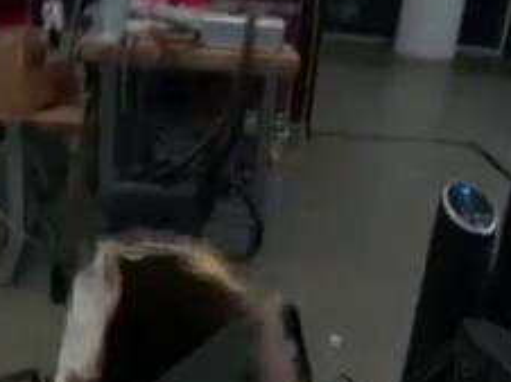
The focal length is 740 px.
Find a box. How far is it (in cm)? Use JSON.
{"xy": [21, 82], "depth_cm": 269.7}
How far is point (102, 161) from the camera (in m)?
3.00
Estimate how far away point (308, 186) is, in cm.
442.5
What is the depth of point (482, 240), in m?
1.48
